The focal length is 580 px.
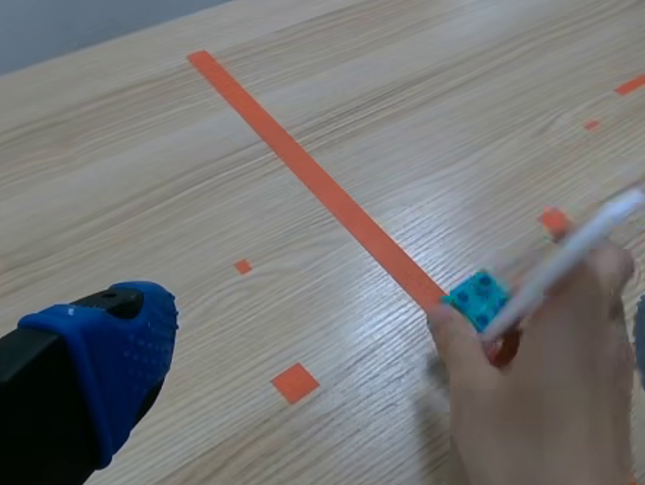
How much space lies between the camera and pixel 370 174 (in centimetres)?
42.7

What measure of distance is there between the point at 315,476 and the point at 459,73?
36.9cm

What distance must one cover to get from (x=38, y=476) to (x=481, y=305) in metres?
0.266

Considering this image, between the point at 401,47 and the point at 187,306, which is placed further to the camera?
the point at 401,47

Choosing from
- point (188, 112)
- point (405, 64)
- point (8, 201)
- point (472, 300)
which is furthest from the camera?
point (405, 64)

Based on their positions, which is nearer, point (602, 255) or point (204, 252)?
point (602, 255)

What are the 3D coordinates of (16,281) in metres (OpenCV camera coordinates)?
(-0.192, 0.025, 0.370)

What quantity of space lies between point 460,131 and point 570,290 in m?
0.255

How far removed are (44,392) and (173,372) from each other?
25.4 cm

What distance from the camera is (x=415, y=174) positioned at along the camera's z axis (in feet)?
1.397

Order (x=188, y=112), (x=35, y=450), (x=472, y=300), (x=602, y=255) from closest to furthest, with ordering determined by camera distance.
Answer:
(x=35, y=450), (x=602, y=255), (x=472, y=300), (x=188, y=112)

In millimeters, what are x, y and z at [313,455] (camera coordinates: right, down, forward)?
(-5, 111, 293)

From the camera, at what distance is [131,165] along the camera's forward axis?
1.435 ft

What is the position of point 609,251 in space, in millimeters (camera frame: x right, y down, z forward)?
(120, 4, 232)

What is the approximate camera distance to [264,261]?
377 mm

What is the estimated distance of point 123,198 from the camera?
0.415m

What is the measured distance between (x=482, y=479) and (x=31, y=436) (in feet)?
0.632

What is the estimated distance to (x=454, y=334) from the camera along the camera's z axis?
27.1cm

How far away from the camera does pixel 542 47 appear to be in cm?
53.2

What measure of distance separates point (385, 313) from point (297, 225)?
0.300ft

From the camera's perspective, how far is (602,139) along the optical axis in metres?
0.448

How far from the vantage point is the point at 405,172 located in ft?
1.401

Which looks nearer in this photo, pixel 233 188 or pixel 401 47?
pixel 233 188
